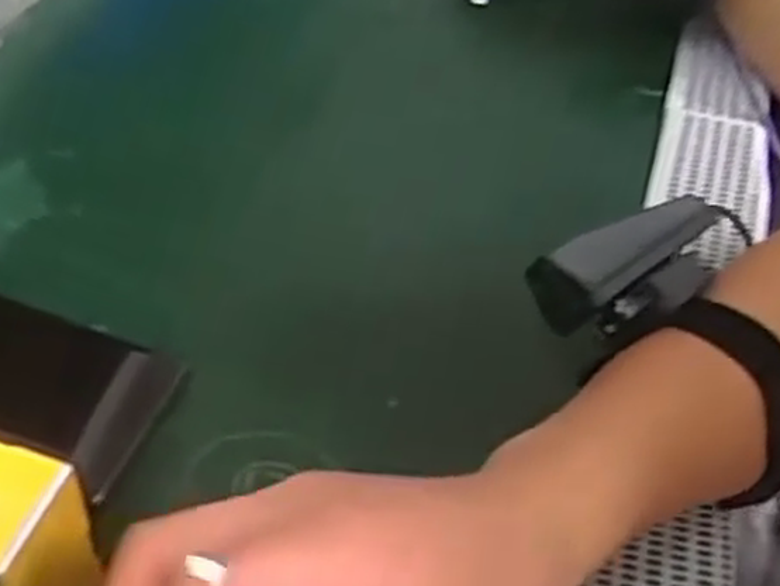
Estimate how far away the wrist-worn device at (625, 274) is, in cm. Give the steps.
Opposite edges: (538, 308), (744, 224)
True span ≈ 8.0 cm
Apparent span = √((744 − 538)² + (308 − 224)²) = 222 px
Focal length ≈ 1060 px
Distance = focal length × true span / apparent span = 1060 × 8.0 / 222 = 38.2 cm
